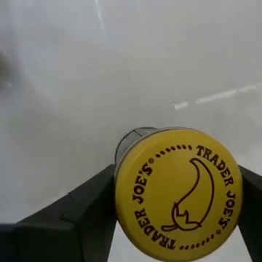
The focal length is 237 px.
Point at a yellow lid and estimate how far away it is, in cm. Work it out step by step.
Pixel: (177, 193)
Endpoints: (114, 194), (242, 194)
Size in the image = 242 − 114 = 128 px
Physical size ≈ 4.7 cm
Distance from the camera = focal length × physical size / size in the image = 237 × 4.7 / 128 = 8.7 cm
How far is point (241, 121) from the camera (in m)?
0.254
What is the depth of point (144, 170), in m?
0.082
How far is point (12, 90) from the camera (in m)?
0.241
